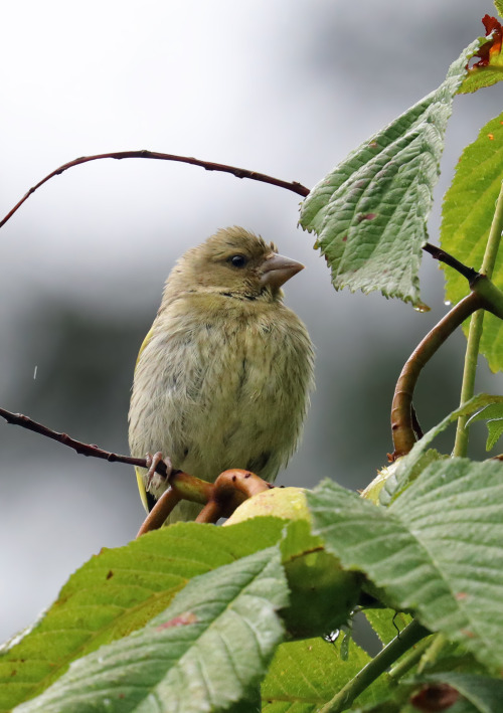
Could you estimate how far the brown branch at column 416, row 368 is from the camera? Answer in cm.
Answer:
55.6cm.
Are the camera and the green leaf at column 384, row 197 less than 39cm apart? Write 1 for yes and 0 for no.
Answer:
0
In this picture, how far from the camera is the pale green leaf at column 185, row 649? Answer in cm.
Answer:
43.0cm.
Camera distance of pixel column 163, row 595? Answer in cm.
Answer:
46.3cm.
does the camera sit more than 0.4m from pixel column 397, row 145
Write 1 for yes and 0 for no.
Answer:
1
